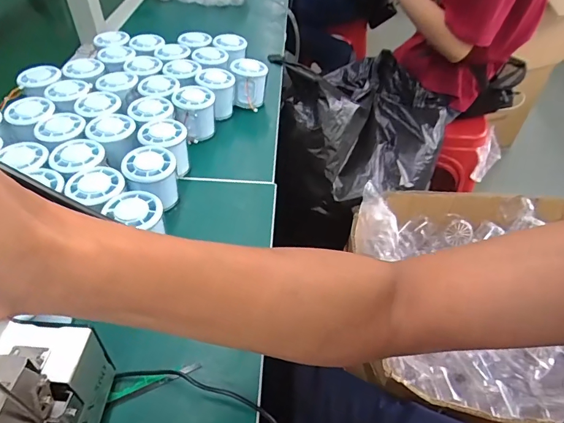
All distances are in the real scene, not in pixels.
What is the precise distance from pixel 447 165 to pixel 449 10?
1.451 feet

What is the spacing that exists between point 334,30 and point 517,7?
3.334ft

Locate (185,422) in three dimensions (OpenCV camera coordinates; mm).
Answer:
(-75, 165, 309)

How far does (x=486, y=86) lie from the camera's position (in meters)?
1.092

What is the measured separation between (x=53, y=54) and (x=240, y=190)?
690 mm

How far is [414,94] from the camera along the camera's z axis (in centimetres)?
101.3

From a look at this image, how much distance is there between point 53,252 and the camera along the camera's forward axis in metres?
0.147

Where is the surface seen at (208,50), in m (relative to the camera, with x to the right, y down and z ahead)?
(-0.117, -0.257, 0.633)

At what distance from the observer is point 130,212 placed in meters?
0.384

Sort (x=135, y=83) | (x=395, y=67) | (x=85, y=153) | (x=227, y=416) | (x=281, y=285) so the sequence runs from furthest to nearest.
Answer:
(x=395, y=67) > (x=135, y=83) > (x=85, y=153) > (x=227, y=416) > (x=281, y=285)

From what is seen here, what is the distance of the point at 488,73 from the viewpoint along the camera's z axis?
3.426 feet

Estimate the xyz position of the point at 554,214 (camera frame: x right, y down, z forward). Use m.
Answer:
(0.593, 0.007, 0.865)

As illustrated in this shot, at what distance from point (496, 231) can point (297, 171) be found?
1.372ft

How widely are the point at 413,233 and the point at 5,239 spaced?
2.546ft

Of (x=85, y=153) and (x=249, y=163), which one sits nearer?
(x=85, y=153)

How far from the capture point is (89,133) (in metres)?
0.473

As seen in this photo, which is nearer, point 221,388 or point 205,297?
point 205,297

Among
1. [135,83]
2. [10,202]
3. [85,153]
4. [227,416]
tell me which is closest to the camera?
[10,202]

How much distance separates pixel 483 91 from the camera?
107.0 cm

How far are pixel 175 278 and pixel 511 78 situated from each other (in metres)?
1.195

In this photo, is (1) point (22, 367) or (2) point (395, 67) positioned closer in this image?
(1) point (22, 367)

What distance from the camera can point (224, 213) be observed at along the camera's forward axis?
47.1cm

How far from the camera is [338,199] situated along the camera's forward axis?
797 mm
